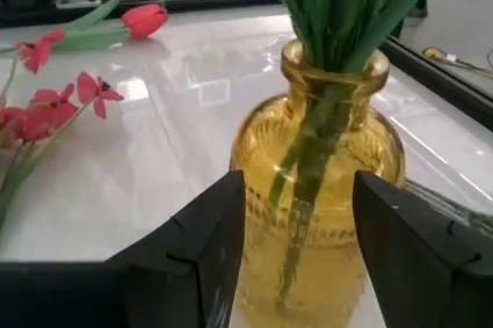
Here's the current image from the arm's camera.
1. How far should I advance the hand so its fingertips are level with the yellow vase at pixel x=314, y=205?
0.5 centimeters
2. left/right distance from the fingertips to the yellow vase at pixel x=314, y=205
0.5 centimeters right
3. up or down, tool frame, gripper line to the yellow vase at pixel x=314, y=205, how far
0.9 centimeters down
